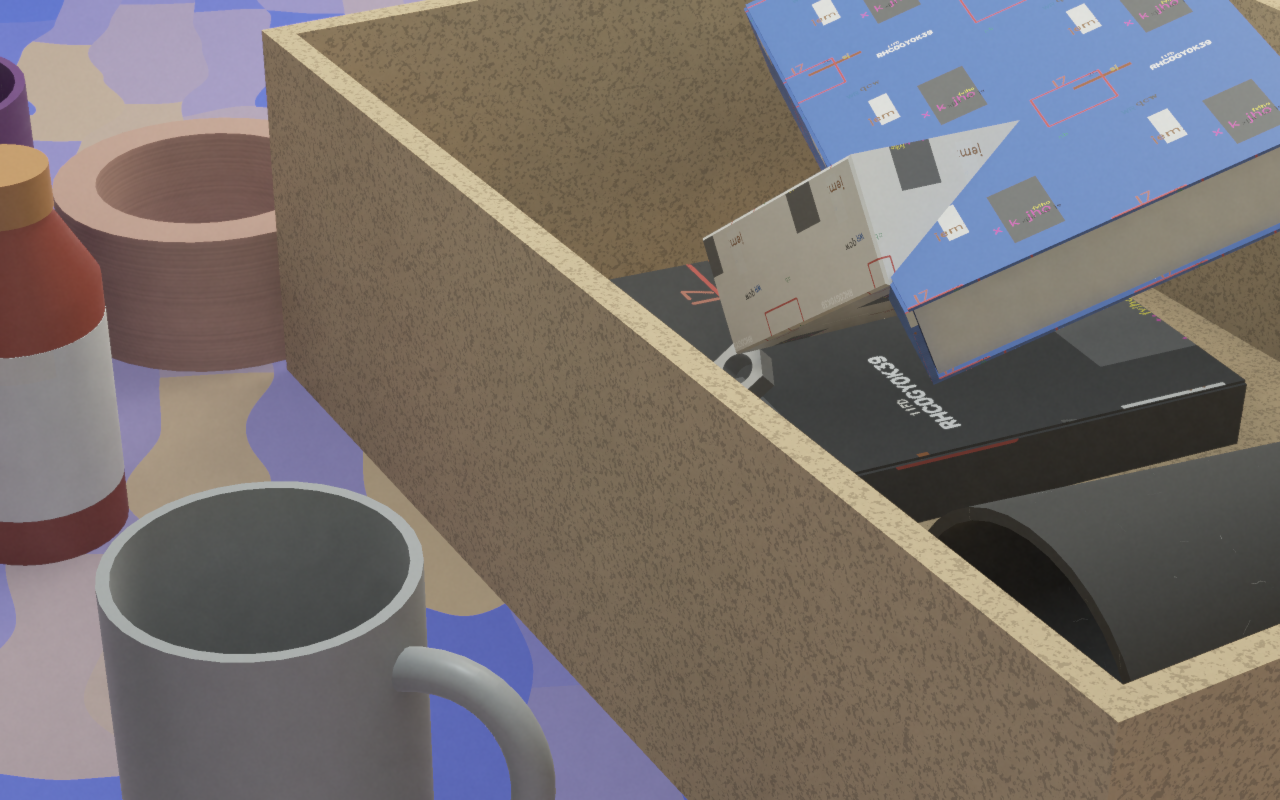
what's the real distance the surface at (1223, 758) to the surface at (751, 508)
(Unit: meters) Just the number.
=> 0.123
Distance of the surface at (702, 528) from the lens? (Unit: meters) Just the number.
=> 0.530
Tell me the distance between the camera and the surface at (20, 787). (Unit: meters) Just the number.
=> 0.575
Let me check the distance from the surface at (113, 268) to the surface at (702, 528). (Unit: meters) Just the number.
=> 0.299
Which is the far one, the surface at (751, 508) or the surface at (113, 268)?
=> surface at (113, 268)
